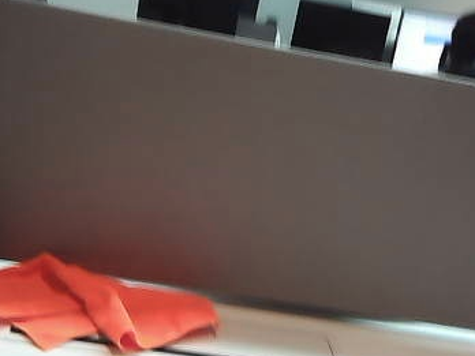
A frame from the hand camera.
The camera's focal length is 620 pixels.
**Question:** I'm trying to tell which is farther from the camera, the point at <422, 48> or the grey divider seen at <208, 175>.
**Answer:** The point at <422, 48>.

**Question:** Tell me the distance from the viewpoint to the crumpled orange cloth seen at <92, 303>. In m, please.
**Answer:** 0.710 m.

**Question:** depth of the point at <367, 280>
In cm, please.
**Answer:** 80.2 cm.

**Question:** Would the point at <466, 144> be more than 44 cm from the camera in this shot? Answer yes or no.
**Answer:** Yes.

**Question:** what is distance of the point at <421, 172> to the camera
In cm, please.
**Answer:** 75.6 cm.

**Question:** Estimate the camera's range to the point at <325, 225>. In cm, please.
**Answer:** 77.3 cm.

